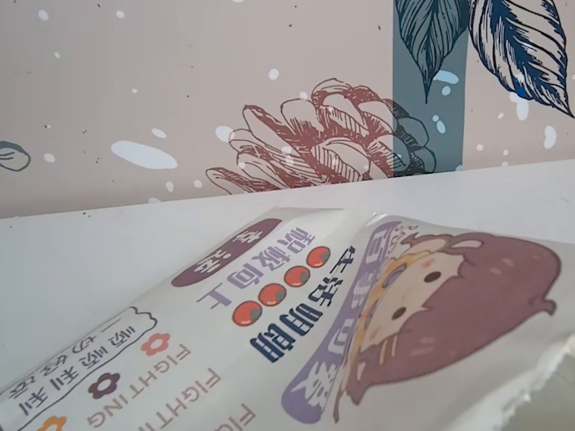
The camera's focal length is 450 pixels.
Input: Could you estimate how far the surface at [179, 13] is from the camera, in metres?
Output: Around 0.459 m.
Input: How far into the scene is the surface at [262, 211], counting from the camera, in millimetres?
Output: Somewhere near 513 mm.
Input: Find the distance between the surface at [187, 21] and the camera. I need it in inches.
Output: Roughly 18.2 in.
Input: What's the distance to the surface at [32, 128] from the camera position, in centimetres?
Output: Close to 52.1 cm.
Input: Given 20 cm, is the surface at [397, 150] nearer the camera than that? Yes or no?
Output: No.
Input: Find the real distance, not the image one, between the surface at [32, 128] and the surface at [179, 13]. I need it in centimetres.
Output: ~19.3 cm
